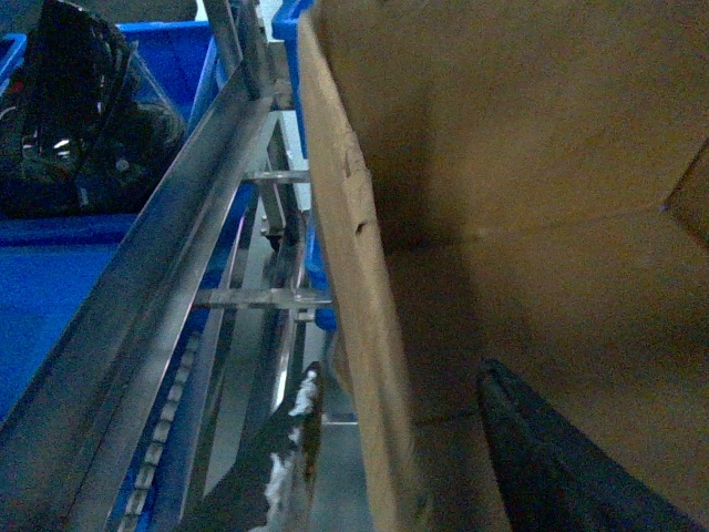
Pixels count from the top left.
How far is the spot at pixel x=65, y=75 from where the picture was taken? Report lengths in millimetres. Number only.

533

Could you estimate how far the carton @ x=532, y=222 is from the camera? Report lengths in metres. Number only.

0.383

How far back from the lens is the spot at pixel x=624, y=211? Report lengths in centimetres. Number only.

39.0

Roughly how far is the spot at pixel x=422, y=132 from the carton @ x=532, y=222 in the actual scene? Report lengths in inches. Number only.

5.9

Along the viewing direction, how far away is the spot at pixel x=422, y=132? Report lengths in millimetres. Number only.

288

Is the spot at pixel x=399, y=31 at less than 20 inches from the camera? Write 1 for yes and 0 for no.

1

